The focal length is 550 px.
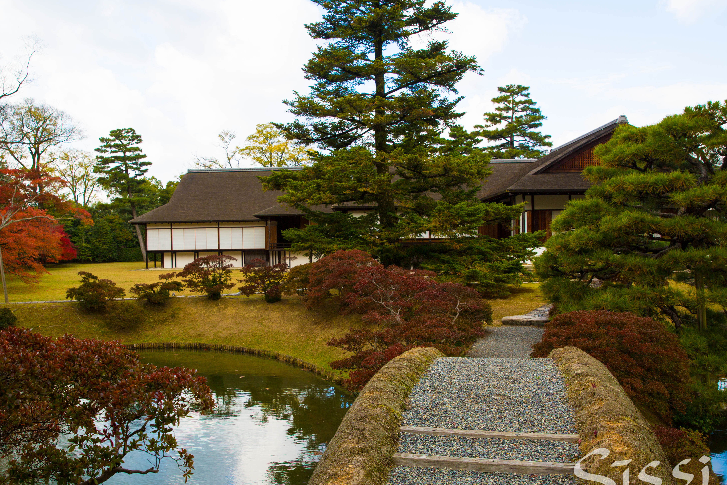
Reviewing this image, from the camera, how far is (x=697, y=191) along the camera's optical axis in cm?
723

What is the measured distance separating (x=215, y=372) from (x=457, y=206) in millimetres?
7617

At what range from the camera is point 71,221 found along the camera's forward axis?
29.7m

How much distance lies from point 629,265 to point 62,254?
2667 cm

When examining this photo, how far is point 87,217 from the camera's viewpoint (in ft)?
57.6

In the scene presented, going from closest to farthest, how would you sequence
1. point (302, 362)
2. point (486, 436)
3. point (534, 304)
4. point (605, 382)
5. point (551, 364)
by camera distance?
1. point (486, 436)
2. point (605, 382)
3. point (551, 364)
4. point (302, 362)
5. point (534, 304)

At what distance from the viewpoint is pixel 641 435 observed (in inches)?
161

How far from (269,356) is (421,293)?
16.9ft

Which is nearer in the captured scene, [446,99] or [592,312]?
[592,312]

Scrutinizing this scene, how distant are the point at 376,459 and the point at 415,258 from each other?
12.7m

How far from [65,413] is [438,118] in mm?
14030

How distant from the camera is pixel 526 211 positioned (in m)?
18.2

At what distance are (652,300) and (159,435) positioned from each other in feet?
21.9

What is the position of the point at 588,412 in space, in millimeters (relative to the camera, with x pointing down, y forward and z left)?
(1394, 4556, -1822)

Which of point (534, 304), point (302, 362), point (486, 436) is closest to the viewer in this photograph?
point (486, 436)

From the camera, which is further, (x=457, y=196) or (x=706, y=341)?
(x=457, y=196)

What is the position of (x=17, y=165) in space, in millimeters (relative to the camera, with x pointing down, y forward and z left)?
(-4152, 28271, 18679)

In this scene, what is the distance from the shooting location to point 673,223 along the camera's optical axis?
746 centimetres

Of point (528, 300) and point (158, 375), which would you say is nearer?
point (158, 375)

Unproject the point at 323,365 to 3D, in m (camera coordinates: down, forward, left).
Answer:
(2.72, 11.89, 0.90)

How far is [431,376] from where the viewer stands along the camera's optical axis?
5.85m

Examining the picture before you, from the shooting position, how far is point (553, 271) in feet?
28.9

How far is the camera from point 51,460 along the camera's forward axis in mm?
3478
